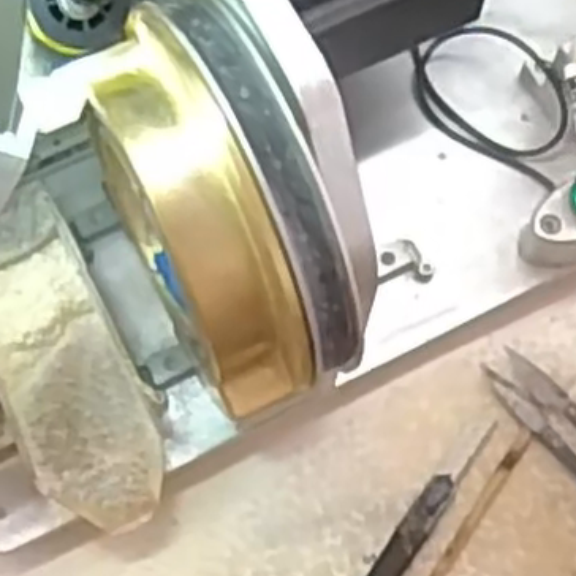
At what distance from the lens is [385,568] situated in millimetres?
426

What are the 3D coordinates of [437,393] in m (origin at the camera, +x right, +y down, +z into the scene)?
(0.063, 0.045, 0.455)

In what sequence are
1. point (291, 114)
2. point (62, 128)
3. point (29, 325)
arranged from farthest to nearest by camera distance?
point (29, 325) → point (62, 128) → point (291, 114)

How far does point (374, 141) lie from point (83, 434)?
19.2 cm

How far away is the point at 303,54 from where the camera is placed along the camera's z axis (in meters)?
0.272

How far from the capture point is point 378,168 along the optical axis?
47.7 cm

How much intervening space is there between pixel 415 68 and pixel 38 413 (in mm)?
228

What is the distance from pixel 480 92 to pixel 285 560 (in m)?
0.227

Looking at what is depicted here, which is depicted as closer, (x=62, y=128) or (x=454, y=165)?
(x=62, y=128)

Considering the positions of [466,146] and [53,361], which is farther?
[466,146]

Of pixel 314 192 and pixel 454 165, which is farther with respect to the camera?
pixel 454 165

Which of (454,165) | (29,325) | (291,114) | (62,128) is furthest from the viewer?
(454,165)

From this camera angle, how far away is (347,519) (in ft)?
1.438

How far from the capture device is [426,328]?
1.474ft

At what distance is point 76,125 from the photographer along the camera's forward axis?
30.7cm

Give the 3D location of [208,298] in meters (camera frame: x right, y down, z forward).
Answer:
(-0.022, 0.003, 0.290)

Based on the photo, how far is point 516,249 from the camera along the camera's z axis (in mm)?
464

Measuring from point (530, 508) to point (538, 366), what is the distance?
2.41 inches

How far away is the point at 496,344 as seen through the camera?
46.6 centimetres

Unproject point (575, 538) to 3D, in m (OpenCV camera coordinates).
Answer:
(0.117, 0.102, 0.438)

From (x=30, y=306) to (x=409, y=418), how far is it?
16.3 centimetres

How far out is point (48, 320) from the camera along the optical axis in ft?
1.412

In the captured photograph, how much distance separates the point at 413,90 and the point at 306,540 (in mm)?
209
